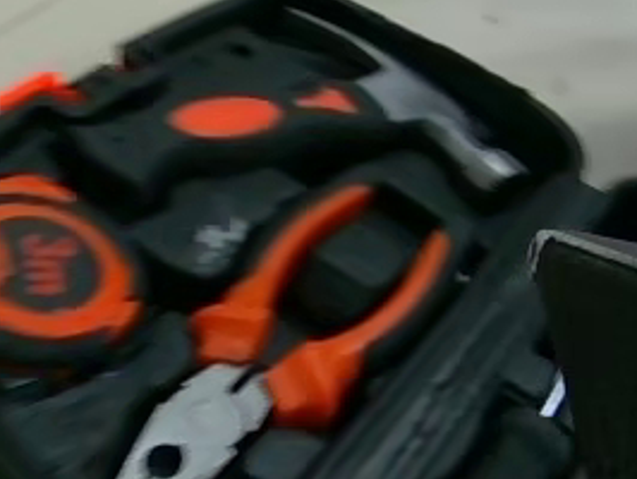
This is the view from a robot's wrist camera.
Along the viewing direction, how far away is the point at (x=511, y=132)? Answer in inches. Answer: 14.8 in
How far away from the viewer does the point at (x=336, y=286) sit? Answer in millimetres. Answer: 288 mm
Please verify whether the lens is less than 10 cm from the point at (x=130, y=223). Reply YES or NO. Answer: NO
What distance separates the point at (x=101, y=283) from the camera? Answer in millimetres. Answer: 258 mm
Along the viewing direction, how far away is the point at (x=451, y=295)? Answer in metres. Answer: 0.310 m
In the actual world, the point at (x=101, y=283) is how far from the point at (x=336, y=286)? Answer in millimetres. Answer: 72 mm
